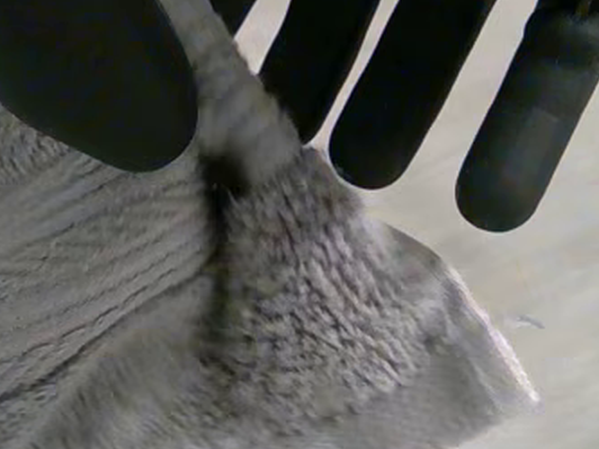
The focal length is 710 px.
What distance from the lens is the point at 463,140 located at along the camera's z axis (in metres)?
0.555

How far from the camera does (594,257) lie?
0.538 m

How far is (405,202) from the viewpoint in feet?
1.910

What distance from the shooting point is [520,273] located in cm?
56.1

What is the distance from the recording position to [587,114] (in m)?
0.520

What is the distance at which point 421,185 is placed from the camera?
1.885 feet

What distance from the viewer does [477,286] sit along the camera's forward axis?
57.6cm
